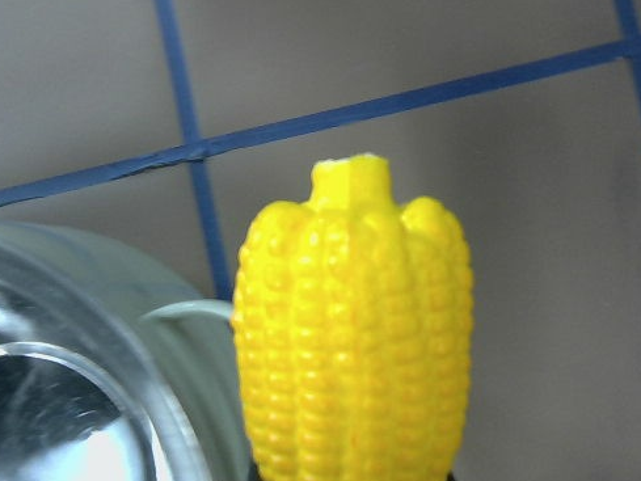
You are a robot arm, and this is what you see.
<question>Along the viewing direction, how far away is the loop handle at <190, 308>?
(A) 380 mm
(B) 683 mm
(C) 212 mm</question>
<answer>C</answer>
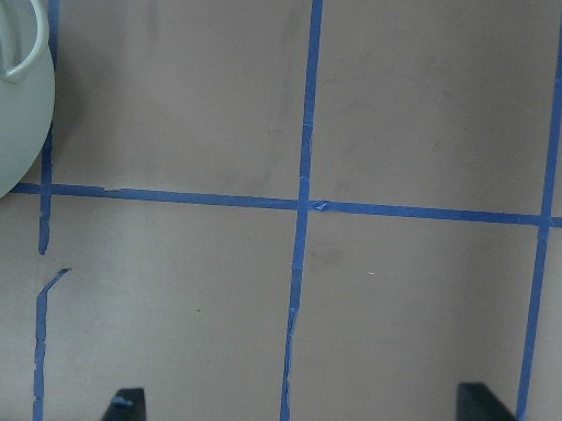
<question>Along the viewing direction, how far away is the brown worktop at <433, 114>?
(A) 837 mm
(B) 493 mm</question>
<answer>B</answer>
